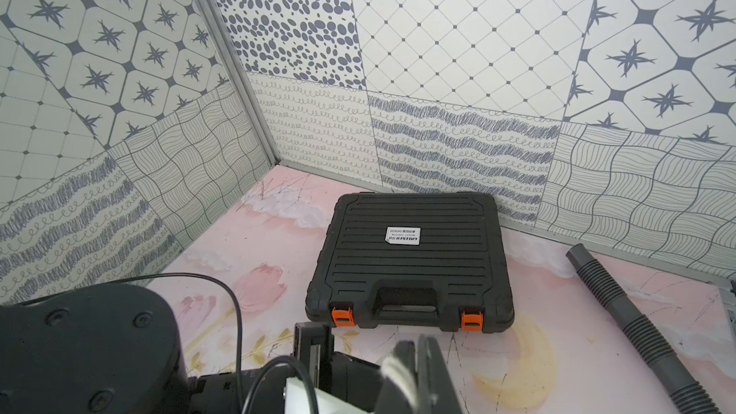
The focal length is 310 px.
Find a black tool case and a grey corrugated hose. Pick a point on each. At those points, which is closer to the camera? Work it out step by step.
Black tool case: pixel (411, 263), depth ≈ 59.0 cm
Grey corrugated hose: pixel (648, 330), depth ≈ 50.9 cm
Comparison: 50.9 < 59.0
Closer: grey corrugated hose
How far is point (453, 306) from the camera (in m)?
0.53
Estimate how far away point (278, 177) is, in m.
0.93
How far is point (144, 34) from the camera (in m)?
0.65
